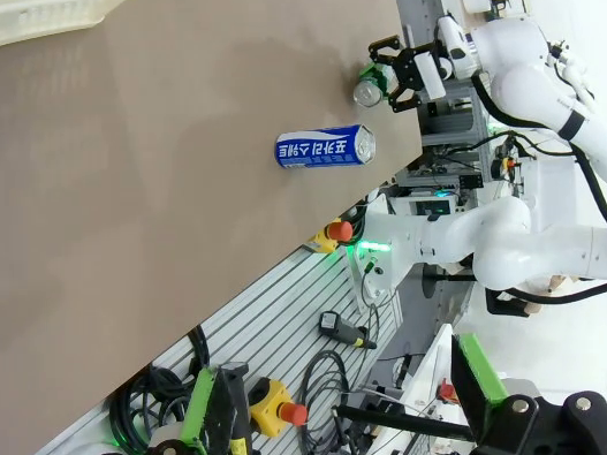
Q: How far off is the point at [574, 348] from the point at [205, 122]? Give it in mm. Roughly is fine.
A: 3579 millimetres
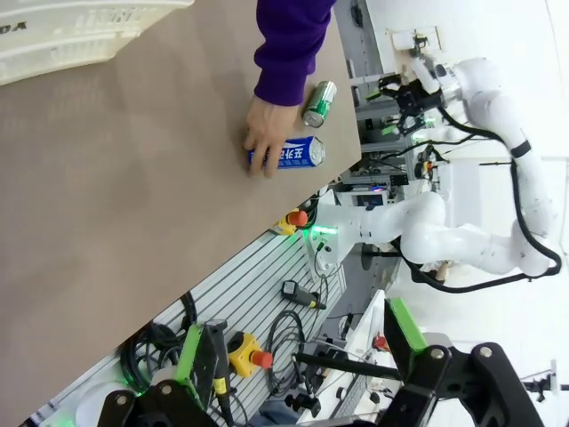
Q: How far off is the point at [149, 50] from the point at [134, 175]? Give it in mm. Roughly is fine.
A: 182 millimetres
